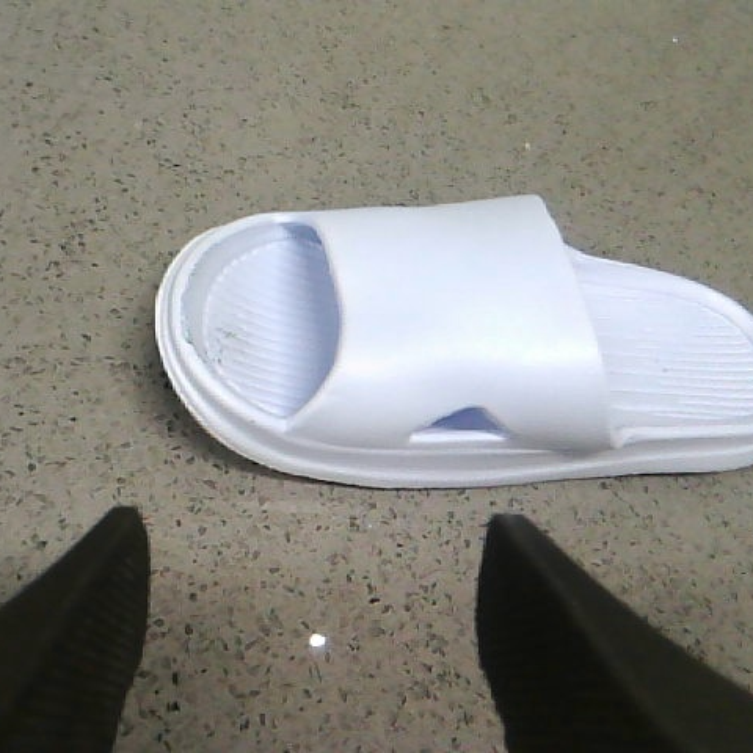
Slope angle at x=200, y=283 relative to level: 46°
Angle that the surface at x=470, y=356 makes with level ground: 15°
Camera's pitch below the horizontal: 51°
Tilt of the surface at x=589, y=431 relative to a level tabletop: 78°
